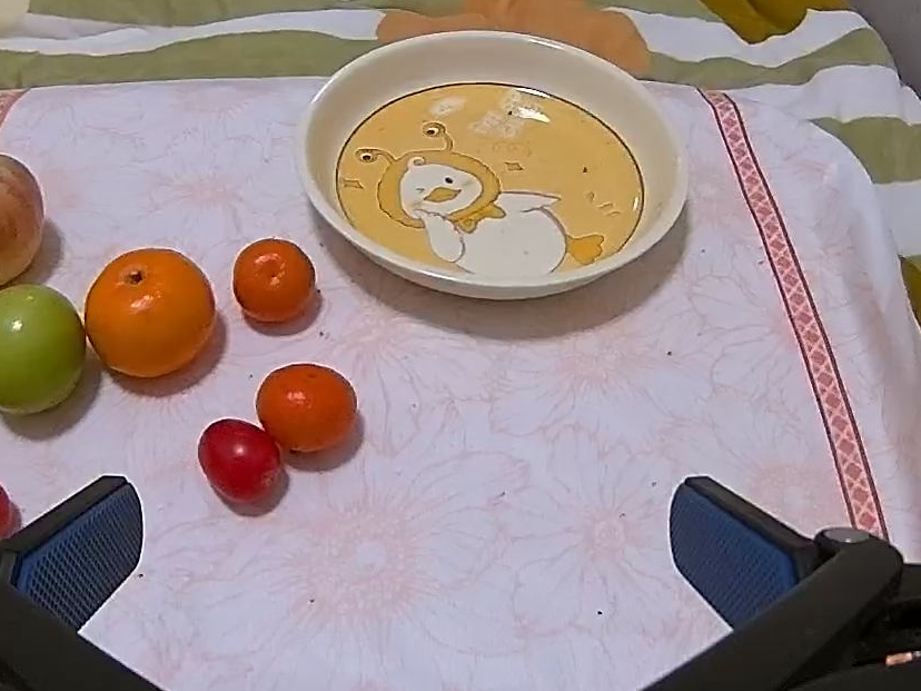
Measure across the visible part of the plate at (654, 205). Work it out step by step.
Physical span ≈ 19.5 cm
Edges: (303, 166), (684, 166)
Apparent span = 684 − 303 = 381 px
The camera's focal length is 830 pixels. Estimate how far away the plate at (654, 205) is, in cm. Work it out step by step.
Depth = focal length × physical span ÷ apparent span = 830 × 19.5 ÷ 381 = 42.5 cm
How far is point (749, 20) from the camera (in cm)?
87.2
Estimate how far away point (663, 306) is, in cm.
38.7
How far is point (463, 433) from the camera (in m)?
0.343
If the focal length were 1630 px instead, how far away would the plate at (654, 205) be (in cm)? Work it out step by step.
Depth = focal length × physical span ÷ apparent span = 1630 × 19.5 ÷ 381 = 83.4 cm
